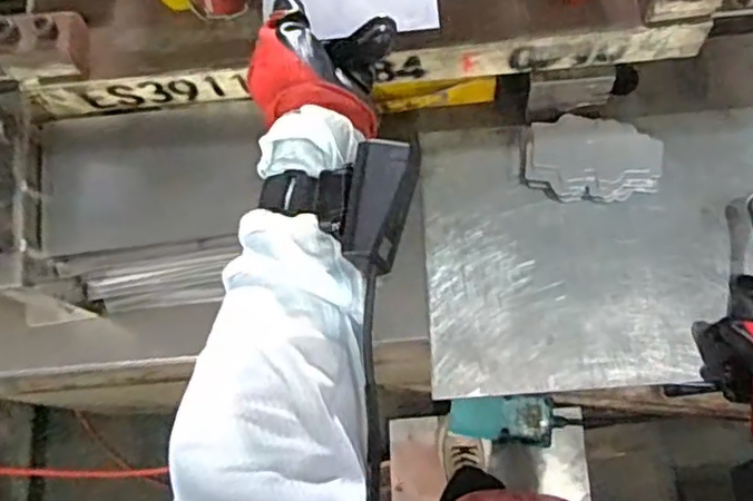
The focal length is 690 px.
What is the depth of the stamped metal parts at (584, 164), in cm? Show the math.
Endpoints: (521, 158), (663, 158)
Actual size ≈ 13.4 cm
Size in pixels = 663 - 521 = 142 px
Depth = focal length * actual size / size in pixels = 690 * 13.4 / 142 = 65.1 cm
